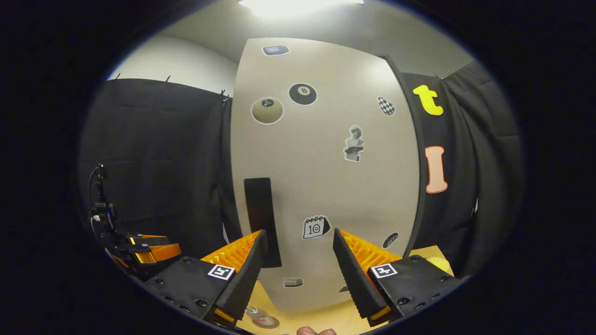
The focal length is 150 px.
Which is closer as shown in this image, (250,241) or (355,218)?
(250,241)

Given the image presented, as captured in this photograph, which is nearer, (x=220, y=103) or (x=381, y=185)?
(x=381, y=185)

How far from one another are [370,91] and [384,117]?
5.8cm

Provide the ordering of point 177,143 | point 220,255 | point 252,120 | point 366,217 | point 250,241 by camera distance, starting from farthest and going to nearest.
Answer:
point 177,143
point 366,217
point 252,120
point 250,241
point 220,255

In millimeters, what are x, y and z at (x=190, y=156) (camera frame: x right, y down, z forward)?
(-636, -97, 701)

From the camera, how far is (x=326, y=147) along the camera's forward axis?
186mm

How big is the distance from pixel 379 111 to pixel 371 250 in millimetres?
228

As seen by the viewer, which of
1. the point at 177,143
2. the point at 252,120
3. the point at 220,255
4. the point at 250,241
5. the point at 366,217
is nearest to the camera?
the point at 220,255

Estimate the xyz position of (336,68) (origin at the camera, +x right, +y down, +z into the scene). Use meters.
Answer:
(0.064, -0.199, 0.192)

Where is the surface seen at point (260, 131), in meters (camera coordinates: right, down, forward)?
(-0.046, -0.054, 0.170)

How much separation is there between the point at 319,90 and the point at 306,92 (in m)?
0.022

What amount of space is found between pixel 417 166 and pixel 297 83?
0.887 feet

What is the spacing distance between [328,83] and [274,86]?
0.082 meters

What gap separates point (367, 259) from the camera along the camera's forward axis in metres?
0.082

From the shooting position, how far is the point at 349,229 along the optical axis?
0.633 feet

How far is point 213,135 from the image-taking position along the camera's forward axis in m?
0.724

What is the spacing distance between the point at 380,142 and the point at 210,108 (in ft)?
3.101

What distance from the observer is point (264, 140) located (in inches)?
6.73

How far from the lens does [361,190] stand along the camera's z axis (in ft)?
0.643

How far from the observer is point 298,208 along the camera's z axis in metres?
0.178

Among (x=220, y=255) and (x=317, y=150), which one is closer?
(x=220, y=255)

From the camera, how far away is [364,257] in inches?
3.39

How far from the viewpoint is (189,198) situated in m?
0.688
